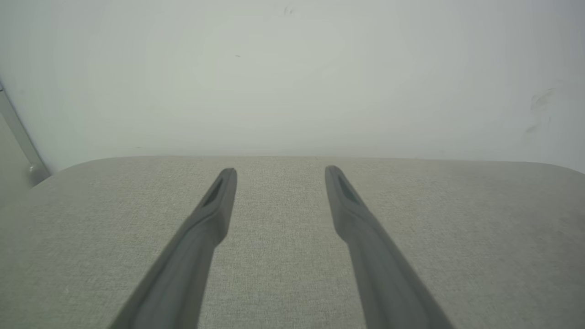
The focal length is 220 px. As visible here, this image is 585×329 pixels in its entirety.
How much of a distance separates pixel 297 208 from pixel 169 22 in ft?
1.525

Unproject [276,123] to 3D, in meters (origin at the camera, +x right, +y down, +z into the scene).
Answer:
(-0.038, -0.084, 0.579)

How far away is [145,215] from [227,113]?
13.38 inches

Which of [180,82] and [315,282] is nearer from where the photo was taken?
[315,282]

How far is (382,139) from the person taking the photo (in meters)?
0.619

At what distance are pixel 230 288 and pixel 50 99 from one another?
2.202 feet

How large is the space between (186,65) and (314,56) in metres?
0.288

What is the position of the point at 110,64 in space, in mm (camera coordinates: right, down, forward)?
(-405, -205, 490)

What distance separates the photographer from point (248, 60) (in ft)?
1.651

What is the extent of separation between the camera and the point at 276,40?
0.488 metres

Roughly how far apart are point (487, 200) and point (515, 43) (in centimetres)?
47.1

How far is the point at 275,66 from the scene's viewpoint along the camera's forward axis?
51.2 cm

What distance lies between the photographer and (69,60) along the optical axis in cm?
48.0

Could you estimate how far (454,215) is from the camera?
28.9cm

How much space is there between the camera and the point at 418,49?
0.515 meters

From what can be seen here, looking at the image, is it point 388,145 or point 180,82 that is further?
point 388,145

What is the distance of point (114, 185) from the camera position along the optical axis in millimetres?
329

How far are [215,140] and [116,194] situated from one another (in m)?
0.303

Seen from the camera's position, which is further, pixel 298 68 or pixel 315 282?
pixel 298 68

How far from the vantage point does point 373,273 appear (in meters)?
0.059

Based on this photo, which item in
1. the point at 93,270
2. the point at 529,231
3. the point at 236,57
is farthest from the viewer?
the point at 236,57

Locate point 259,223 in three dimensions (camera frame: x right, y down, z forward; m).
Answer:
(-0.037, 0.080, 0.266)

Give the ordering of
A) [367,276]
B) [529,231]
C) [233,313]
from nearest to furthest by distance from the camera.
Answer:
[367,276]
[233,313]
[529,231]
